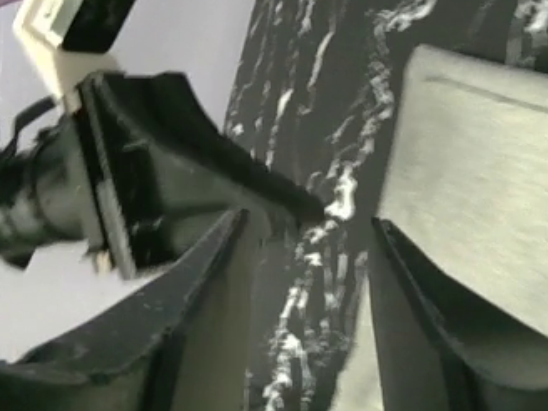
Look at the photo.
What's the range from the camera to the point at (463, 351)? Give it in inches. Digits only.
2.8
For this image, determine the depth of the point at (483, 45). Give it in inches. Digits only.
13.0
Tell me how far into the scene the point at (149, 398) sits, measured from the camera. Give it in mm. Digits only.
59
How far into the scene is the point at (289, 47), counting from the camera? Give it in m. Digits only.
0.534
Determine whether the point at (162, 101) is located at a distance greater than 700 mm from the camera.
no
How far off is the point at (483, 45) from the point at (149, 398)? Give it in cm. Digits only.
31.2
